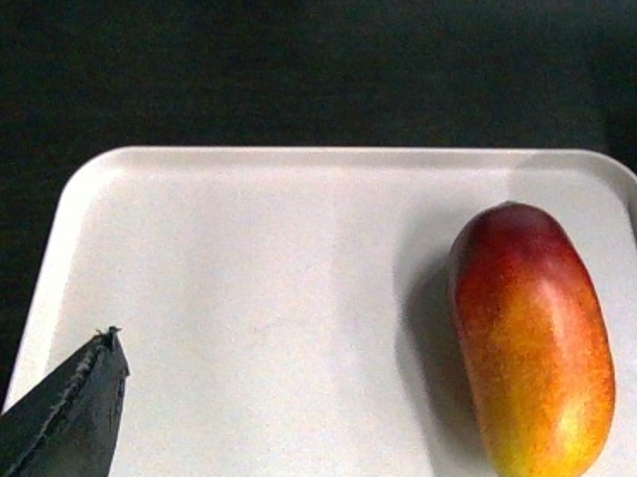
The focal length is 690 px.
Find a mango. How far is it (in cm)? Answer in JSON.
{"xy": [531, 344], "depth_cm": 26.0}
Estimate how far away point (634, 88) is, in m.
0.40
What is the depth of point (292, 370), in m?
0.31
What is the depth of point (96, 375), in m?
0.09
